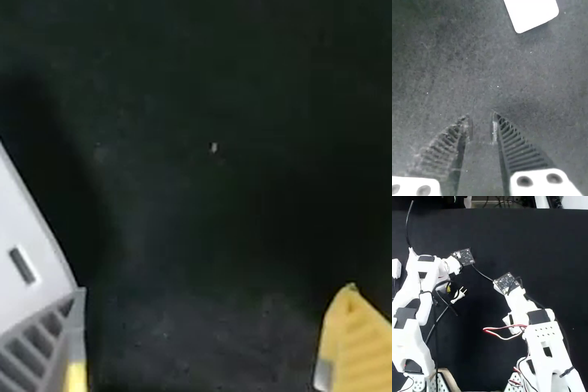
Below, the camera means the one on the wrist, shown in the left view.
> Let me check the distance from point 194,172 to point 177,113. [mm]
11
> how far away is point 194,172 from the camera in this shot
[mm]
122
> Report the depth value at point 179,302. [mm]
129
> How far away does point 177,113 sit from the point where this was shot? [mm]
119
